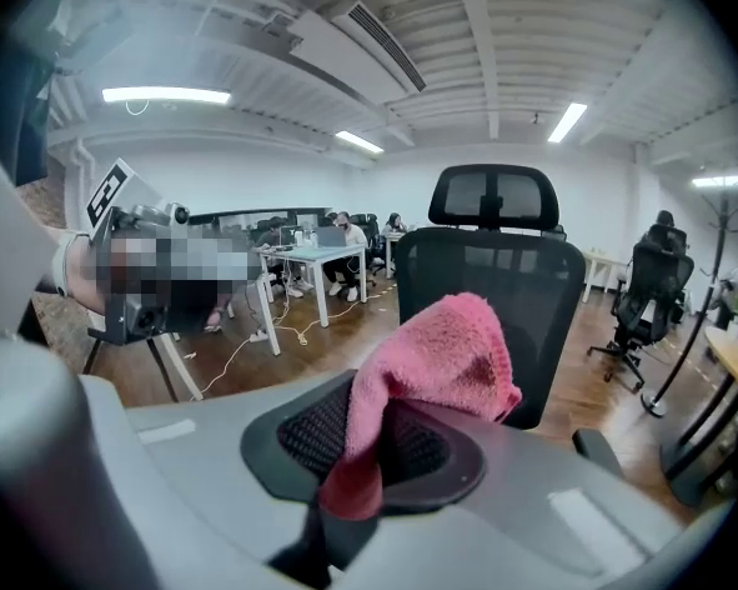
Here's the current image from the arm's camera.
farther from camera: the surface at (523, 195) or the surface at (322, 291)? the surface at (322, 291)
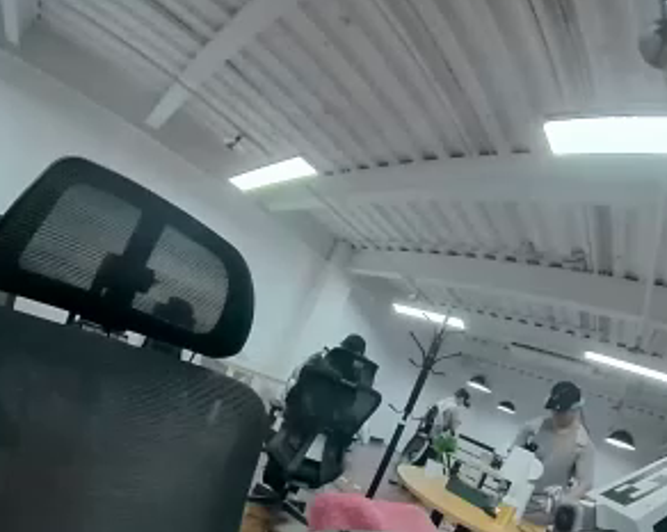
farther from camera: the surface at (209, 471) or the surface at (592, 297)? the surface at (592, 297)
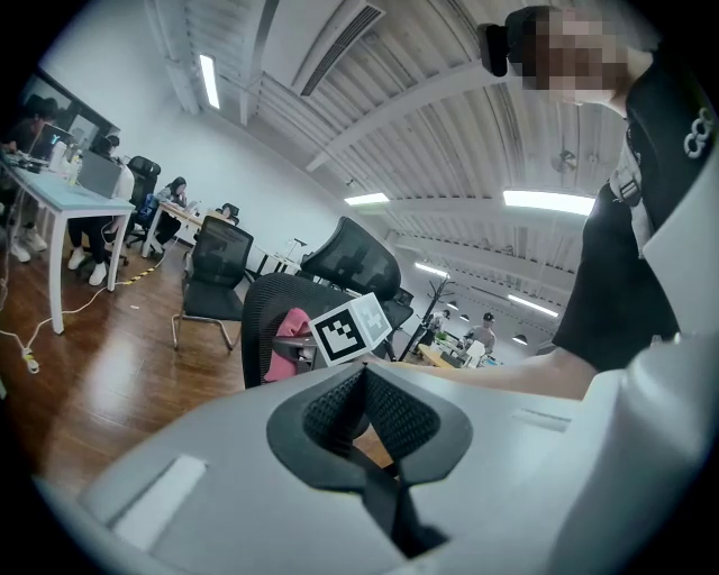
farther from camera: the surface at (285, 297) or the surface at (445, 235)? the surface at (445, 235)
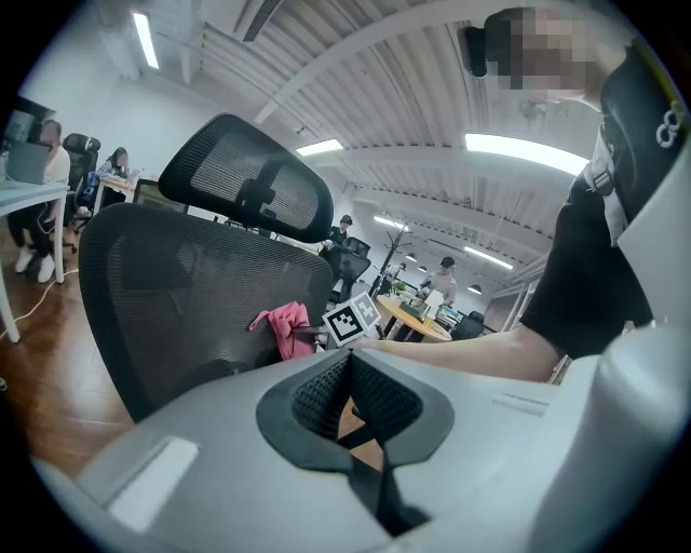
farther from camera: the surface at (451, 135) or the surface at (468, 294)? the surface at (468, 294)
